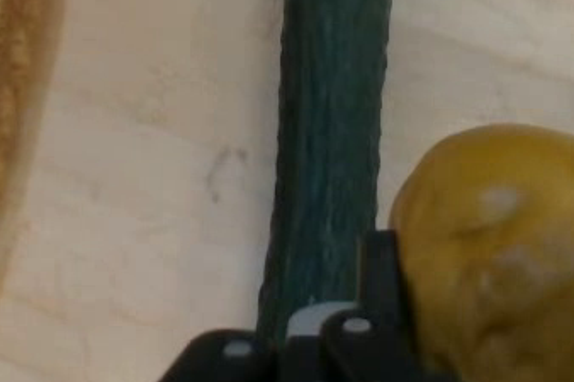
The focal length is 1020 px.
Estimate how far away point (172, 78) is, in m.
0.392
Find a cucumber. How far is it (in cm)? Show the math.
Position in the image: (335, 31)
Edge pixels: (285, 23), (388, 32)
Span in the image = √((388 − 285)² + (32 − 23)²) = 103 px
Physical span ≈ 3.6 cm
Depth = focal length × physical span ÷ span in the image = 1020 × 3.6 ÷ 103 = 35.7 cm
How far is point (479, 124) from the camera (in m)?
0.362
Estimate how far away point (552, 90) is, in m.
0.362
